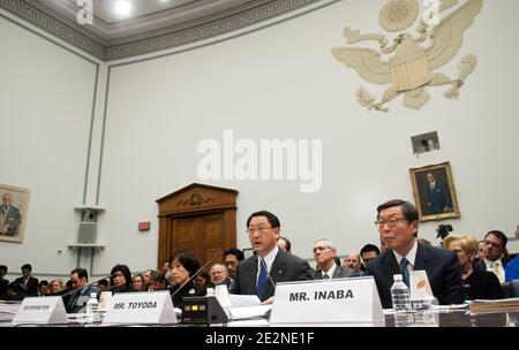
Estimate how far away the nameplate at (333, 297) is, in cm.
122.8
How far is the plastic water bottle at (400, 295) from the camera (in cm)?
177.2
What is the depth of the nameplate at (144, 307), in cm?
156.7
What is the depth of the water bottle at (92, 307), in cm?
247.1
